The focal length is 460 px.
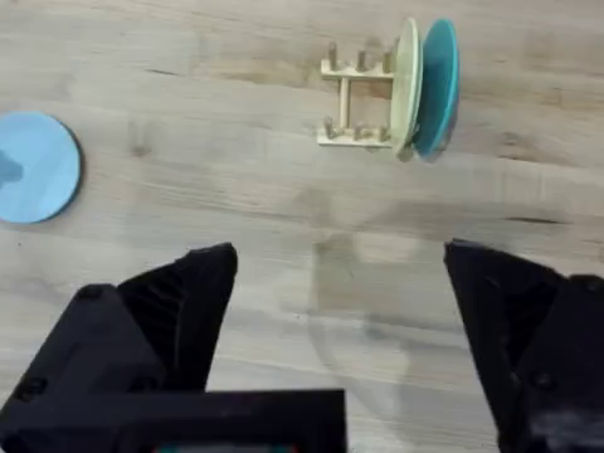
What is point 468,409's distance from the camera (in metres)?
0.444

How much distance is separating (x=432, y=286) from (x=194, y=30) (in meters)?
0.356

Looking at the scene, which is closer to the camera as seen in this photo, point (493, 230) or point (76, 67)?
point (493, 230)

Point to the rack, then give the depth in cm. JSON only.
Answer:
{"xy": [356, 98], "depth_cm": 46.0}

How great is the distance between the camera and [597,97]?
17.09 inches

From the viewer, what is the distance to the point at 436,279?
45.0 centimetres

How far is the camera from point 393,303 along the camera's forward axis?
0.454 meters

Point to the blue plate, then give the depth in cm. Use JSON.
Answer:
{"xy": [25, 166], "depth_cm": 49.4}

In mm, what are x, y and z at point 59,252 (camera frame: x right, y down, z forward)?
(-248, 26, 494)

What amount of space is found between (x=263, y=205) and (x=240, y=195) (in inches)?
1.00

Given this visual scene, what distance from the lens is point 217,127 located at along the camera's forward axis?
1.567 feet

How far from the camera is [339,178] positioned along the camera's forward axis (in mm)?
462

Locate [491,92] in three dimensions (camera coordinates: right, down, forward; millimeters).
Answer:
(190, -135, 446)

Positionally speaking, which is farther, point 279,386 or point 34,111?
point 34,111

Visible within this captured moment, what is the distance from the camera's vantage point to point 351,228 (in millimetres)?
460

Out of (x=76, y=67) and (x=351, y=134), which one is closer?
(x=351, y=134)

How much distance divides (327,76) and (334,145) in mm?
69

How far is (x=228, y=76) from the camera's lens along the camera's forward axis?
0.477 meters

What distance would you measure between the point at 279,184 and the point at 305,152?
0.041 metres
